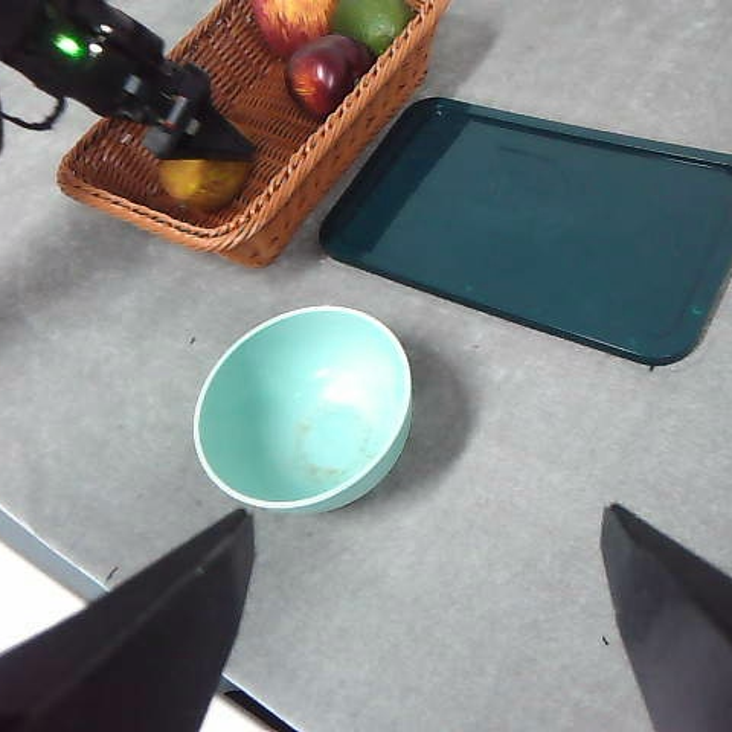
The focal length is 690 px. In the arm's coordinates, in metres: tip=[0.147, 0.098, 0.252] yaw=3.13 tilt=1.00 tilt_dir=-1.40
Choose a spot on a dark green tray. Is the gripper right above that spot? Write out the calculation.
Dark green tray: pixel (566, 221)
Spot straight below the gripper: (557, 718)
Gap right in the picture: about 0.036 m
Gap up in the picture: about 0.287 m
Picture right, in the arm's axes = (cos(yaw), sin(yaw)) = (cos(3.13), sin(3.13)) = (-1.000, 0.012)
Picture up, in the arm's axes = (-sin(yaw), cos(yaw)) = (-0.012, -1.000)
Move = gap right * picture right + gap up * picture up = 0.036 * (-1.000, 0.012) + 0.287 * (-0.012, -1.000) = (-0.039, -0.287) m
New position = tip + move = (0.147, 0.098) + (-0.039, -0.287) = (0.108, -0.189) m
Distance to move = sqrt((-0.039)^2 + (-0.287)^2) = 0.290 m
Lined up (within 0.02 m)? 0.290 >= 0.02, so no
